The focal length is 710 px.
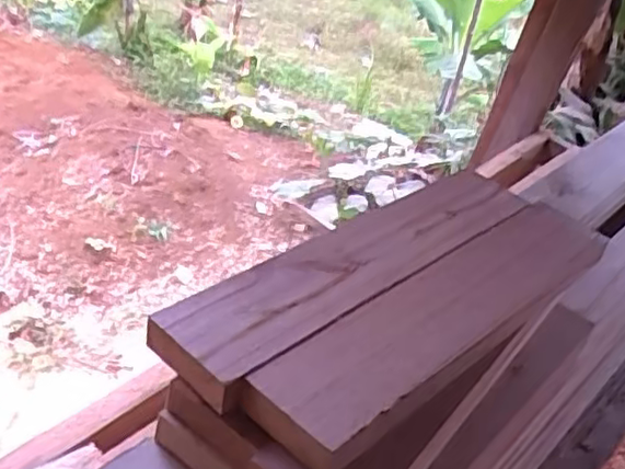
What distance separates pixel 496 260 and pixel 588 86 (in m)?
2.068

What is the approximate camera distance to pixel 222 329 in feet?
1.570

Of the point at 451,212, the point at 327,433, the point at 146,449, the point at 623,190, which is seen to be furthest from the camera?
the point at 623,190

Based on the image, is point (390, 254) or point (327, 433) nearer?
point (327, 433)

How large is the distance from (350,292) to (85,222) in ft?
7.902

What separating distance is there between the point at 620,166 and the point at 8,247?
7.366 feet

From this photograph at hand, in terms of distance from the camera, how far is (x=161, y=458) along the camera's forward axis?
49.0cm

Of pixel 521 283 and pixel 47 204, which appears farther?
pixel 47 204

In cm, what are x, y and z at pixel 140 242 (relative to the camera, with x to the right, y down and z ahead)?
(-68.6, 3.6, 286.8)

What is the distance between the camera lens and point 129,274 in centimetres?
276.3

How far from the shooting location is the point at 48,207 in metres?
2.717

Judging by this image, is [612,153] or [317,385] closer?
[317,385]

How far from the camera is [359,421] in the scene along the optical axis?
0.430 metres

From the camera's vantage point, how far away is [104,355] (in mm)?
2511

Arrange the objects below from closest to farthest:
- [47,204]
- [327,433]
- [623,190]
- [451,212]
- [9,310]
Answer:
[327,433]
[451,212]
[623,190]
[9,310]
[47,204]

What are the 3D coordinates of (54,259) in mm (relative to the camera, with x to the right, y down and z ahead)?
(-945, 93, 2632)

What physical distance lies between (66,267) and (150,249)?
1.155ft

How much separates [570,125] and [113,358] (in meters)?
1.721

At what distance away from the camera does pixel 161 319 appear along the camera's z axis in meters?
0.473

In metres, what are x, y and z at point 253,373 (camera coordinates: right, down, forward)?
(-0.038, 0.089, 0.453)

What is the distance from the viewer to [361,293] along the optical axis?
0.542 m

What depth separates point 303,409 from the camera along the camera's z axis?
0.432 metres

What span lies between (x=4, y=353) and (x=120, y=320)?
406 millimetres
